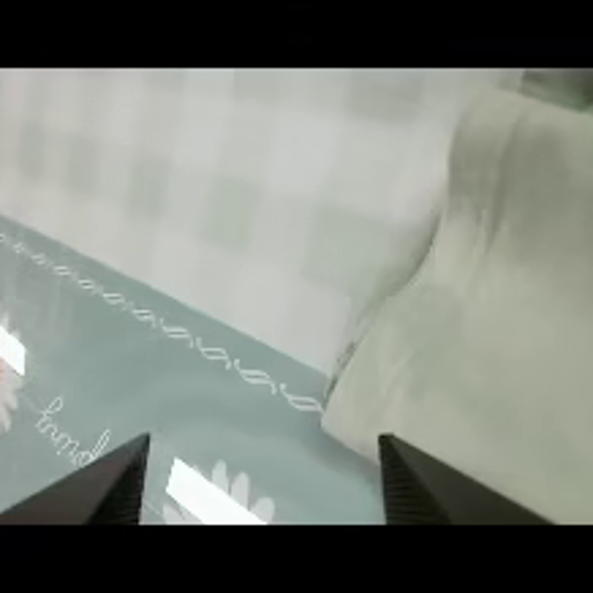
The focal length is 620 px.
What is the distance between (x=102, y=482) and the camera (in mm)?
148

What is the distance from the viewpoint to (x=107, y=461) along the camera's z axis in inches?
6.45

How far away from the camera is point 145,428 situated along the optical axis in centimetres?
41.2

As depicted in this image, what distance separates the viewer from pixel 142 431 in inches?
16.29

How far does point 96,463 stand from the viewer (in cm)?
16.2

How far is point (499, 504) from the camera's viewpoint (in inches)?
5.63

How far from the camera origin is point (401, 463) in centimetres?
17.4

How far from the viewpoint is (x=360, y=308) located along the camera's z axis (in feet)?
1.069
